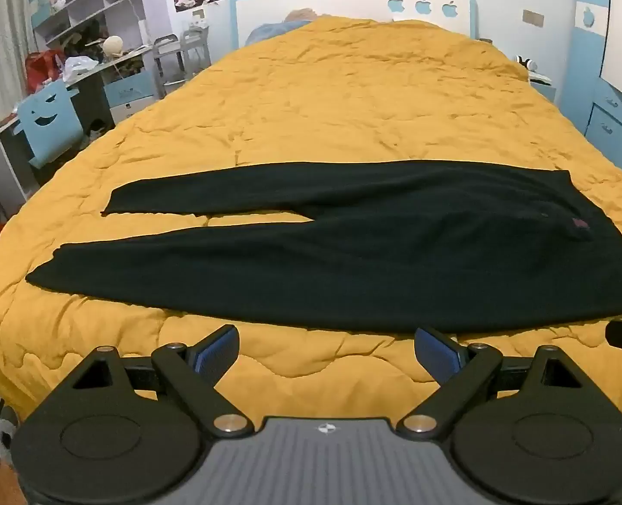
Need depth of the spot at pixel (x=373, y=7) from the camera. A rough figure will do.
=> Approximately 61 in.
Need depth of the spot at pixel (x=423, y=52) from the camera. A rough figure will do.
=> Approximately 48 in.
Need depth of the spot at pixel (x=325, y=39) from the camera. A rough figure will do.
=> Approximately 52 in.
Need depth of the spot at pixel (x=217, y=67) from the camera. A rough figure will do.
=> Approximately 44 in.
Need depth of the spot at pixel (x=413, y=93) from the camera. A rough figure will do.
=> Approximately 34 in.
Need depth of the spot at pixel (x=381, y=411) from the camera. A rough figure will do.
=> Approximately 9 in.
